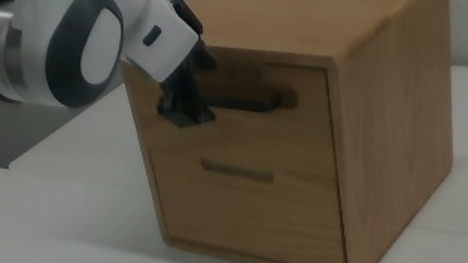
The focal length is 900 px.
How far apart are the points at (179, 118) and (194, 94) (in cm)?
3.3
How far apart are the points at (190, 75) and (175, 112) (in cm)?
4.7
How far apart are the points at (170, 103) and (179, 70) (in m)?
0.045
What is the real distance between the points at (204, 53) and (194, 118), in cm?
10.5
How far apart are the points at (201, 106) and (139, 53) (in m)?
0.173
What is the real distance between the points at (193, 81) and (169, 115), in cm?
5.0
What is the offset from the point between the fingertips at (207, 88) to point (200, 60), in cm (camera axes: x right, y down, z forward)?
-0.9, -3.6, 0.2
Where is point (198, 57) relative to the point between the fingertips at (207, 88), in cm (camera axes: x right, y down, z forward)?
-1.1, -3.8, -0.6
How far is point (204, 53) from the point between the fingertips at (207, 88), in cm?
4.4
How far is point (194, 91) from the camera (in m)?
1.048
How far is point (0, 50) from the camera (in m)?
0.829
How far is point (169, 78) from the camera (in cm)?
101.3
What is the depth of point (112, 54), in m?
0.857
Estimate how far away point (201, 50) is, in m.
1.099
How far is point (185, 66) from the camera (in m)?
1.026
